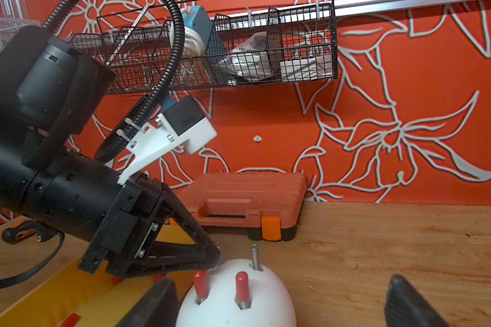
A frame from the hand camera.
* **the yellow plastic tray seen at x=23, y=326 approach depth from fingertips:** 148 millimeters
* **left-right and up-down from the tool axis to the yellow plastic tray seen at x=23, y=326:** 313 millimeters to the left; 271 millimeters down
